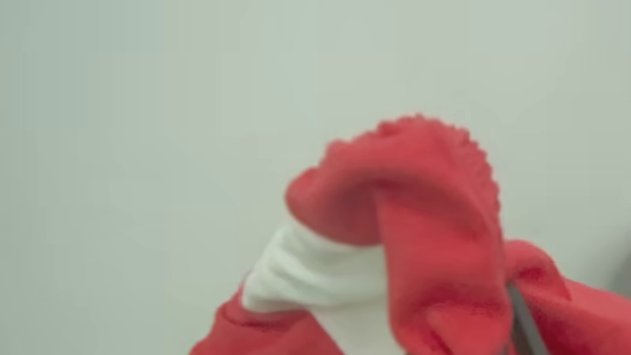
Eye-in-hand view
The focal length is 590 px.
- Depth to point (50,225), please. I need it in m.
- That's 0.563 m.
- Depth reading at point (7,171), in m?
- 0.545 m from the camera.
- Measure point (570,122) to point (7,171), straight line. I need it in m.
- Around 0.535 m.
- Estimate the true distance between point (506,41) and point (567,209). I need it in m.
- They're about 0.215 m apart.
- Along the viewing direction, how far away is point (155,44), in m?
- The camera is 0.539 m from point (155,44).
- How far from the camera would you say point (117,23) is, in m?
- Looks like 0.531 m.
